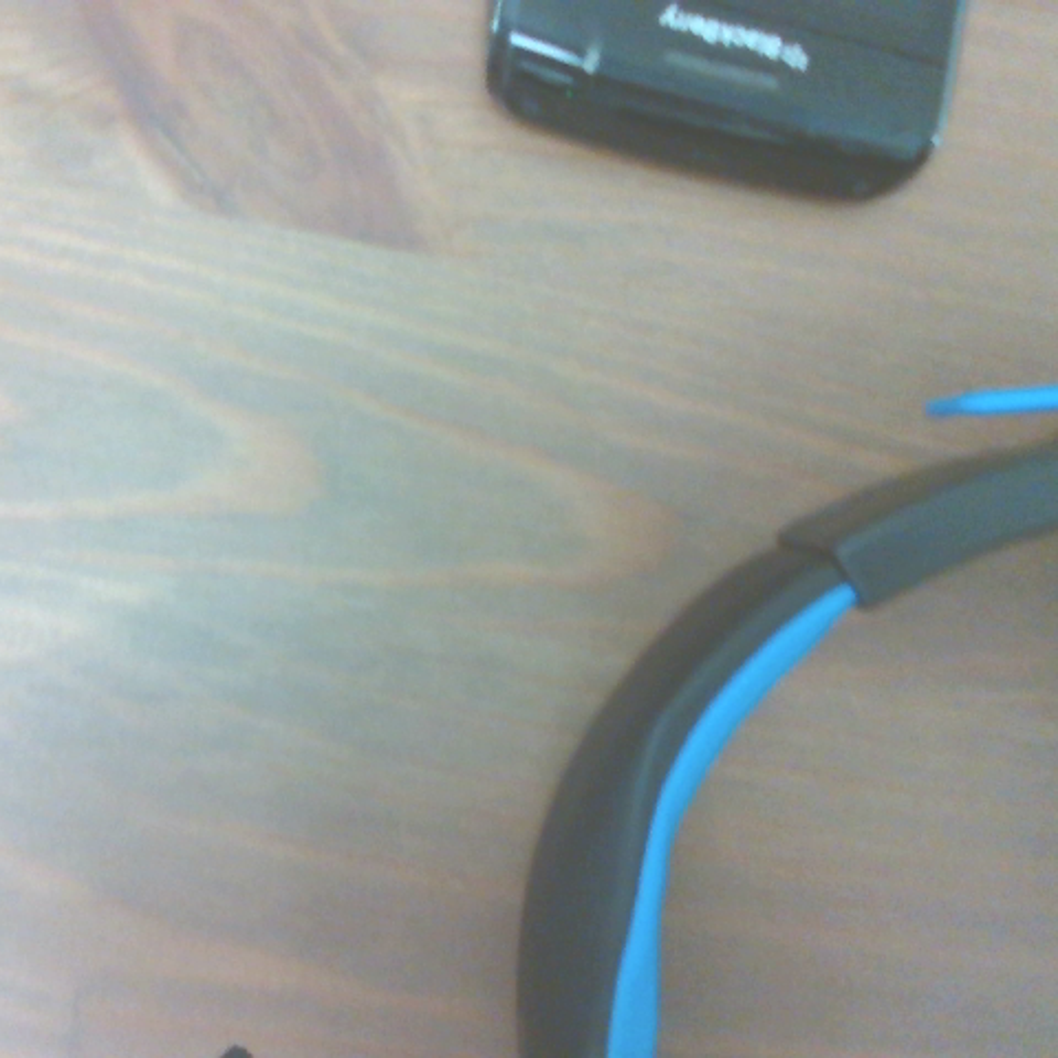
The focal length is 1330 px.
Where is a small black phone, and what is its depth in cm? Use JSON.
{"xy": [724, 76], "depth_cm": 16.7}
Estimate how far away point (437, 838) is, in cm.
16.9
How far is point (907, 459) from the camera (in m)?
0.177
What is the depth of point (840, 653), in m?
0.174
